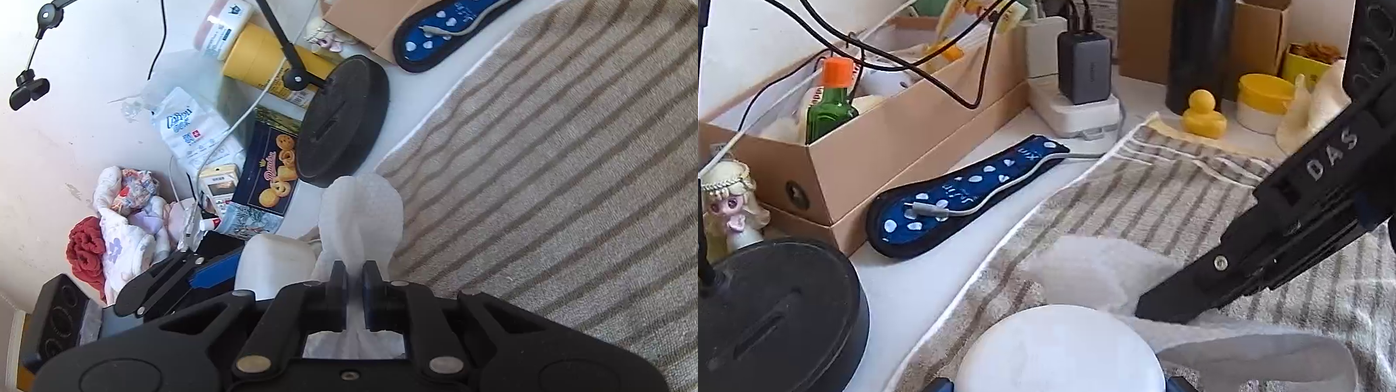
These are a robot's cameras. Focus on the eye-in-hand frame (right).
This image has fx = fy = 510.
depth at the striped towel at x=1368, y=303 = 0.296 m
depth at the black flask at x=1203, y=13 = 0.428 m
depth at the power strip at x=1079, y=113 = 0.458 m
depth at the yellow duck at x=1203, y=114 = 0.467 m
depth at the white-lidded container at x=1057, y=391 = 0.121 m
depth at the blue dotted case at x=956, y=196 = 0.387 m
